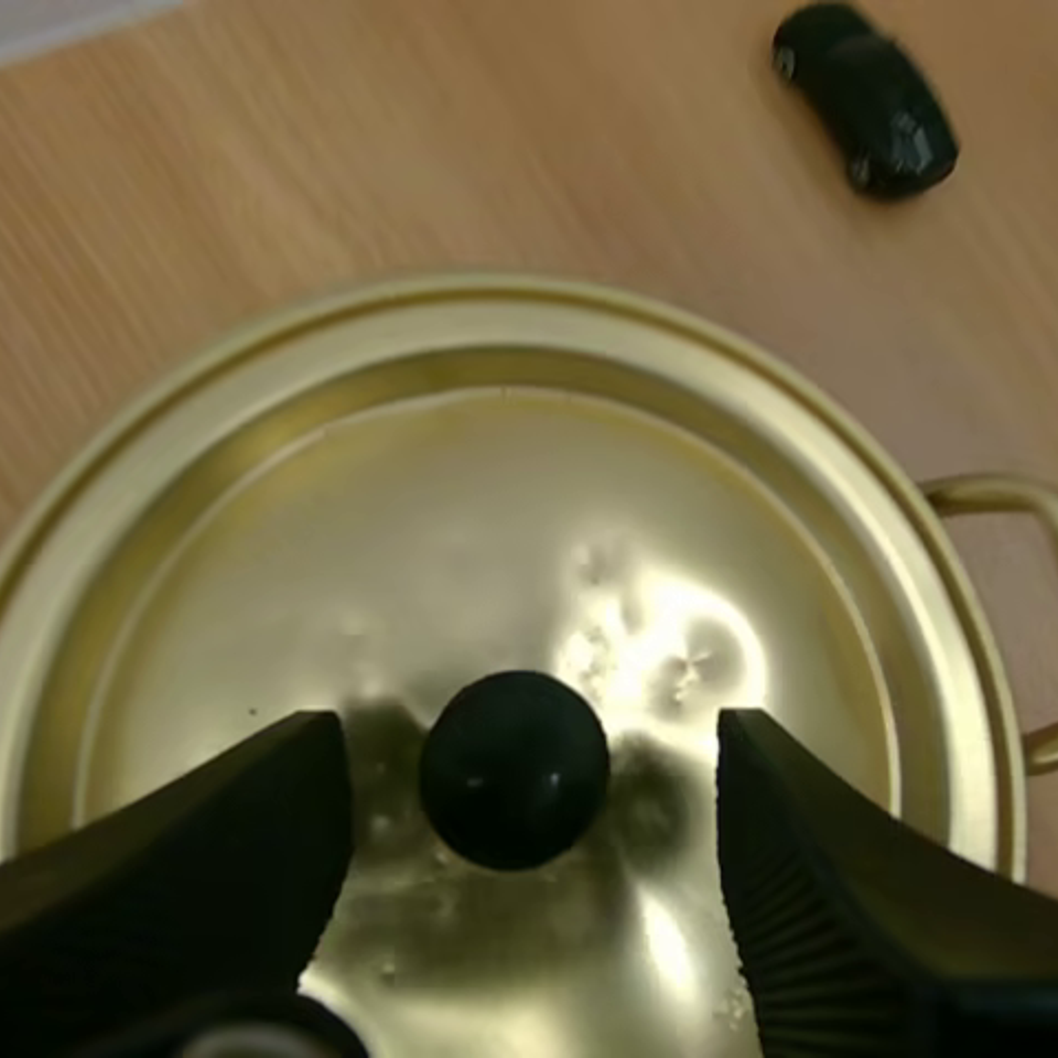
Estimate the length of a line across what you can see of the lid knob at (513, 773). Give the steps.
Real size: about 2.7 cm
Opposite edges: (459, 855), (570, 689)
Size in the image = sqrt((570 - 459)^2 + (855 - 689)^2) = 200 px
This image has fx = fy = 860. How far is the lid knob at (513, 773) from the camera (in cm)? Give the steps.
Depth = focal length * real size / size in the image = 860 * 2.7 / 200 = 11.6 cm
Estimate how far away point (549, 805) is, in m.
0.114
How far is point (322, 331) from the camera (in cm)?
14.7
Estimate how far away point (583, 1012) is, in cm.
13.2
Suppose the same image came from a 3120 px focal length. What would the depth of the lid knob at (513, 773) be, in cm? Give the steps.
Depth = focal length * real size / size in the image = 3120 * 2.7 / 200 = 42.1 cm
